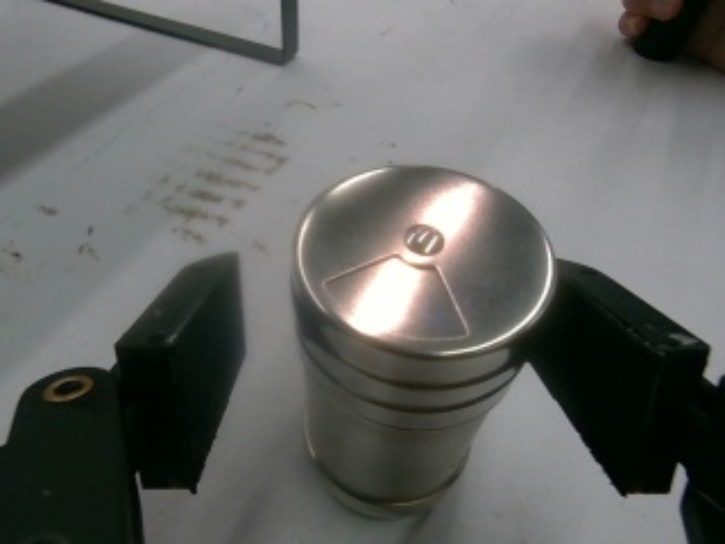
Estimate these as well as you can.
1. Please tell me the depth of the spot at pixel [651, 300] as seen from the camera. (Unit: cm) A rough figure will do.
The depth is 18 cm.
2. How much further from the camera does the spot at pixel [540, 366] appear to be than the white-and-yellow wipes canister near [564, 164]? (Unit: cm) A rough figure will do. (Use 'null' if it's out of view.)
null
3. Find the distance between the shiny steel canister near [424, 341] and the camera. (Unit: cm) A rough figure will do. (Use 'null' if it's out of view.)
Roughly 6 cm from the viewpoint.
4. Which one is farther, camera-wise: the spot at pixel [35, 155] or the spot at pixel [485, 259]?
That would be the spot at pixel [35, 155].
